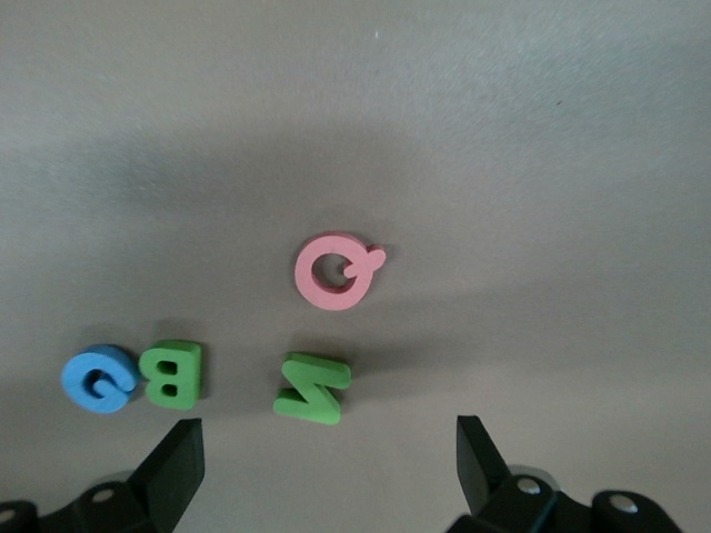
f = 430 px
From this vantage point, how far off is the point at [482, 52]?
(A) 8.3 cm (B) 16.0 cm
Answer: B
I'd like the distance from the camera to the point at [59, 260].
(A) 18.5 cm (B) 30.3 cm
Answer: A
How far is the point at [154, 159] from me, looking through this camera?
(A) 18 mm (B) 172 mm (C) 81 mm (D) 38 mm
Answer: B
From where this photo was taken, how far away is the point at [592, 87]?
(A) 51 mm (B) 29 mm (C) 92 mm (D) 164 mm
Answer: D
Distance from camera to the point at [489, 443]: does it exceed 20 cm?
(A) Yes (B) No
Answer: B
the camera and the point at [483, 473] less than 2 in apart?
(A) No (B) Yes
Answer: A
